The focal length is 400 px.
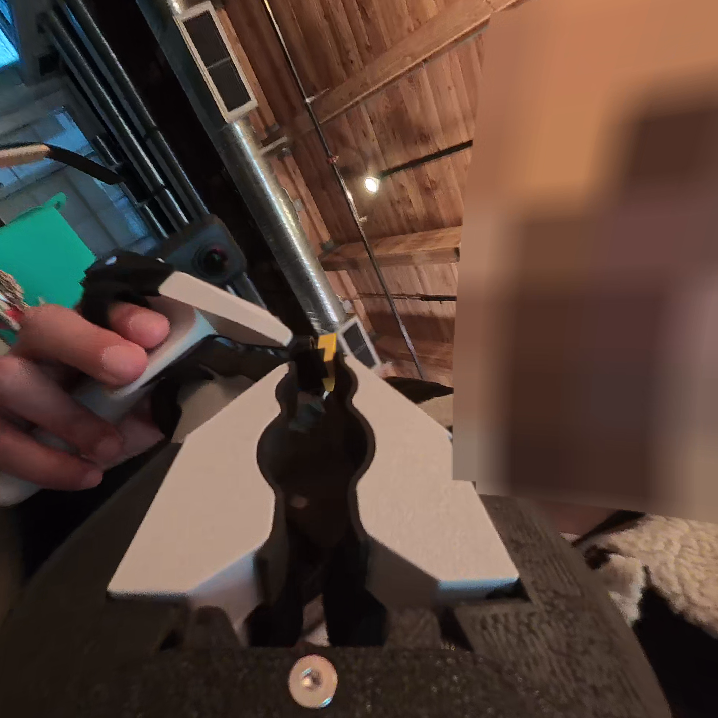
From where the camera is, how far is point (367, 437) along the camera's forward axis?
9.7 cm

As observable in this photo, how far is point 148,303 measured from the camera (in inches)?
6.70

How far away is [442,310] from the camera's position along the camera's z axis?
4251 millimetres

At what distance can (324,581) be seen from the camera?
28.8 centimetres

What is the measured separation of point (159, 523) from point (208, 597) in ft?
0.060

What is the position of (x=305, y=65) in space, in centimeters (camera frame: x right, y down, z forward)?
(-47.0, -238.0, 357.8)

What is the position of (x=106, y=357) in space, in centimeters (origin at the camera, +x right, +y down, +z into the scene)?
(-9.3, 0.0, 14.0)

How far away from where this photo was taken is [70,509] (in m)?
0.267

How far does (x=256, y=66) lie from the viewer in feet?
13.101

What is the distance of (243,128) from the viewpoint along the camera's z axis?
348.8 cm

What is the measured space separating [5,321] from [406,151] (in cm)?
328.5

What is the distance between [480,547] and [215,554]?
0.046m

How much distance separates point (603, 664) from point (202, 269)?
0.271m

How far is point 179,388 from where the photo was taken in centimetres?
20.1

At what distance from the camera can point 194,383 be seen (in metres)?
0.199

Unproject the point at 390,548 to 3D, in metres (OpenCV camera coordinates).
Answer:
(0.005, 0.033, 0.068)

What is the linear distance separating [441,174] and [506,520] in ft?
11.805
